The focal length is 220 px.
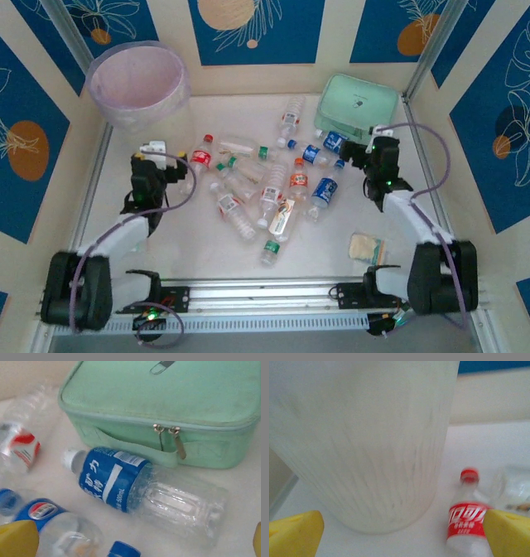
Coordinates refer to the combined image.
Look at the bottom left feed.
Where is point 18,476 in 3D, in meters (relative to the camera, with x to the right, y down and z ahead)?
(-0.161, 0.025, 0.325)

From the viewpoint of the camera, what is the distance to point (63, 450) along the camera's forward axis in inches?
14.09

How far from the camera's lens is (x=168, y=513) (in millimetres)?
222

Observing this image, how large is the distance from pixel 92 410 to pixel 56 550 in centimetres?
15.6

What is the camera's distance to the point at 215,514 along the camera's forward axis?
204 mm

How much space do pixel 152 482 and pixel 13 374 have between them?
0.398 m

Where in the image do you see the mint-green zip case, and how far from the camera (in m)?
(172,391), 0.253 m

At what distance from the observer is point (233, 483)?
0.266 m

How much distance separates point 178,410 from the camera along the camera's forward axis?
233 mm

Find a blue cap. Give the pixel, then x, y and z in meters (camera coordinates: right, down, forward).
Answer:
(5, 501), at (-0.163, 0.056, 0.296)

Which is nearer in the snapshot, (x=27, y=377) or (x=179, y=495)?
(x=179, y=495)

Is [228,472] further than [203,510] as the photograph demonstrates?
Yes

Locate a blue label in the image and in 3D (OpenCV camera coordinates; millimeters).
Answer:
(114,479), at (-17, 22, 241)

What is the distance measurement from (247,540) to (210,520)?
6.3cm

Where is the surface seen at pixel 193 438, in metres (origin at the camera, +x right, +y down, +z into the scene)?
(0.068, -0.022, 0.234)

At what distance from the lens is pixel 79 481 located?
266 millimetres

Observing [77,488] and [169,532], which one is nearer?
[169,532]

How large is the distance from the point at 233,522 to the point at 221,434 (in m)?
0.102

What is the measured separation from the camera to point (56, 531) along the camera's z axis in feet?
0.737

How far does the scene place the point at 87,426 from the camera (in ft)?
0.958
